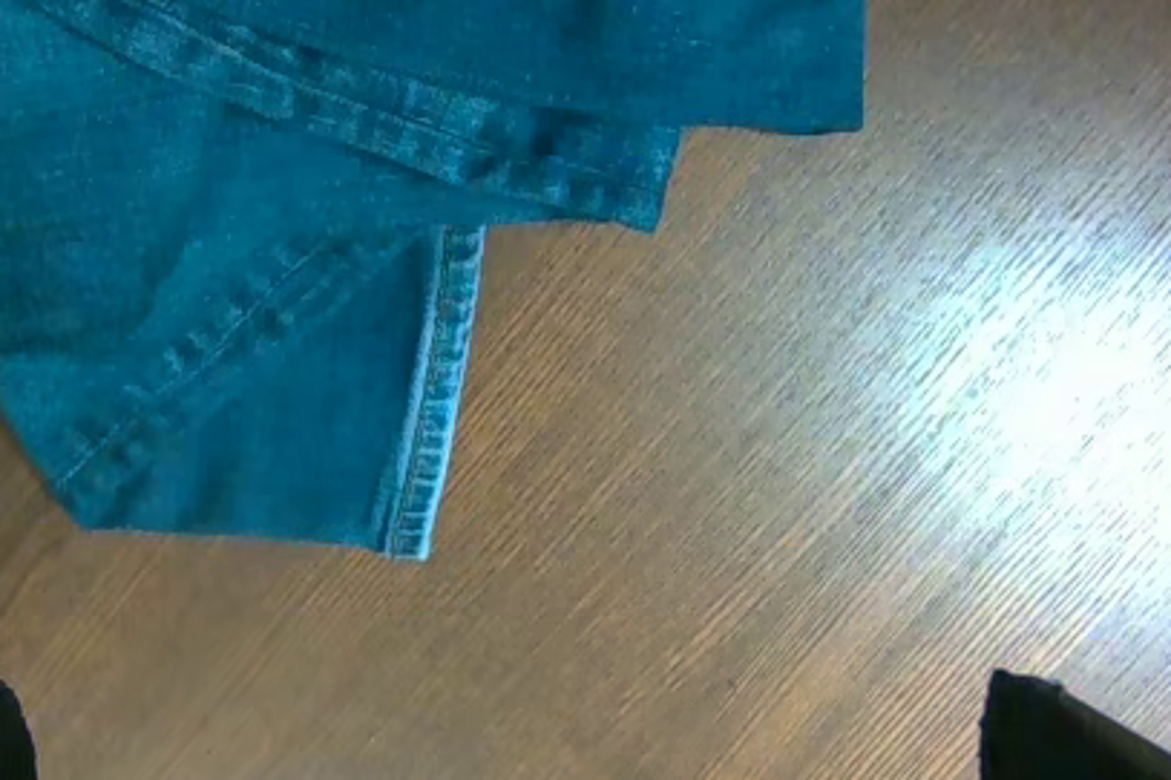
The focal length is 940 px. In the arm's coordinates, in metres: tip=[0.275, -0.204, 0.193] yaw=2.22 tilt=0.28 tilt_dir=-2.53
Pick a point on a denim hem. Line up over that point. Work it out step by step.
Denim hem: at (430, 436)
Going straight down, the gripper lands at: (472, 409)
Error right in the image: about -0.013 m
Error up in the image: about -0.007 m
Image right, in the arm's axes = (cos(yaw), sin(yaw)) = (cos(2.22), sin(2.22)) = (-0.605, 0.797)
Image up, in the arm's axes = (-sin(yaw), cos(yaw)) = (-0.797, -0.605)
Move = error right * image right + error up * image up = -0.013 * (-0.605, 0.797) + (-0.007) * (-0.797, -0.605) = (0.013, -0.006) m
New position = tip + move = (0.275, -0.204) + (0.013, -0.006) = (0.288, -0.210) m
Distance to move = sqrt(0.013^2 + (-0.006)^2) = 0.014 m
Lined up to begin with (within 0.02 m)? 0.014 < 0.02, so yes
